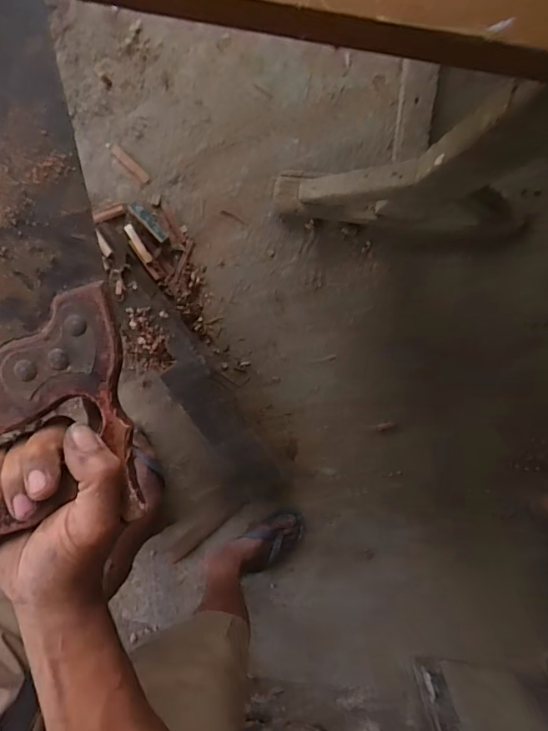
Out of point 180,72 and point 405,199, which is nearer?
point 405,199

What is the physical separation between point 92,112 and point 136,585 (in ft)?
3.575

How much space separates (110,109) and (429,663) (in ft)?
4.846

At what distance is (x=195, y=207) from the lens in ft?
3.499

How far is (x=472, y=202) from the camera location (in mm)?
1004

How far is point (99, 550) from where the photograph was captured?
0.289 m

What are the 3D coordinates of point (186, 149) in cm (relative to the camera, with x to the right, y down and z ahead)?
(-19.5, -48.0, 105.8)

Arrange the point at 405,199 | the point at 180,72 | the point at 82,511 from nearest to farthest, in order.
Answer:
1. the point at 82,511
2. the point at 405,199
3. the point at 180,72

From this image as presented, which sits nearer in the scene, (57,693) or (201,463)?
(57,693)

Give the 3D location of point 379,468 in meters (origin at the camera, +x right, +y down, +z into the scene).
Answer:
(0.245, 0.242, 1.110)

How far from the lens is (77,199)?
0.288 metres

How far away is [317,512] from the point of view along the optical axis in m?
1.146

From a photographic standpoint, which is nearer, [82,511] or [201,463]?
[82,511]

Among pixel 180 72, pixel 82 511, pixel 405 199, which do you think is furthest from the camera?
pixel 180 72

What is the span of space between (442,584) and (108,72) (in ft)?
4.623

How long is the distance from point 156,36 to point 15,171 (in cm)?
95.1

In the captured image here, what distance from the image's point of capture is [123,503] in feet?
0.961

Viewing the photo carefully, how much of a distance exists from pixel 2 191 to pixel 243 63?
928 mm

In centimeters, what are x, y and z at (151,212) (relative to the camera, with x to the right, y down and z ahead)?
(-27.6, -34.5, 106.8)

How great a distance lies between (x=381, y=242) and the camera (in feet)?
3.545

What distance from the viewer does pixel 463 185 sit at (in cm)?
77.8

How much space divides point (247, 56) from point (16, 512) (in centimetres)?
106.2

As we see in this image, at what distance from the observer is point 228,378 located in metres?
1.110
